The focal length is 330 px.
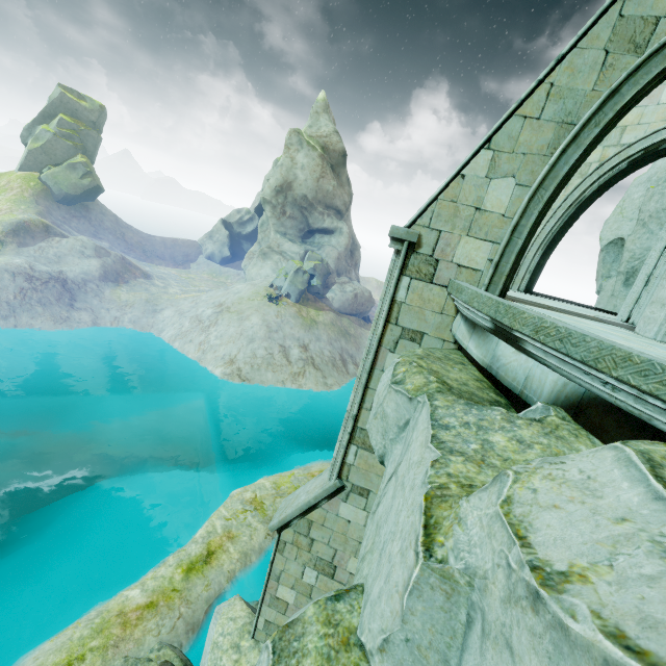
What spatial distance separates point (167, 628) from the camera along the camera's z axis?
481 inches

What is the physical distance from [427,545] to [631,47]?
608 cm

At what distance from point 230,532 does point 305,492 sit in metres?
12.0

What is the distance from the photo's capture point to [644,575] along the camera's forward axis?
91cm

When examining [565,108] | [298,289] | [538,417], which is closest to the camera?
[538,417]

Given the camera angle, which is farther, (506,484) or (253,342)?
(253,342)

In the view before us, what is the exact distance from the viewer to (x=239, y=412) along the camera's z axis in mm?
29453

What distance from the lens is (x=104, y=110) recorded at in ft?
178

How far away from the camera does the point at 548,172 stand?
179 inches

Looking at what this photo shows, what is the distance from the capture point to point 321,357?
1446 inches

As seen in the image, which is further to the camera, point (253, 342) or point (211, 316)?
point (211, 316)

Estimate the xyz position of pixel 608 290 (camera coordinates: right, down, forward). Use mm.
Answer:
(11998, -1837, 14516)

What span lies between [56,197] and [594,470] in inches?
2624

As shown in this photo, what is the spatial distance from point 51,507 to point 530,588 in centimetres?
2638

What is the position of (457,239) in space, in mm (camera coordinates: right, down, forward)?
(1896, -1420, 5078)

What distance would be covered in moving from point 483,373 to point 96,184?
66.1 m

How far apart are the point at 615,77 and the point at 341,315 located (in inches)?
1554

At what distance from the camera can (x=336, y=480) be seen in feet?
21.4

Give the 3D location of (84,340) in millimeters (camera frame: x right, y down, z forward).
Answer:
(-24688, 776, 33125)

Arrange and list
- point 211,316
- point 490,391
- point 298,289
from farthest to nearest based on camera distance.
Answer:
point 298,289 → point 211,316 → point 490,391

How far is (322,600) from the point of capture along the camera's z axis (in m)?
2.26

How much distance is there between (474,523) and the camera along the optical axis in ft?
5.18
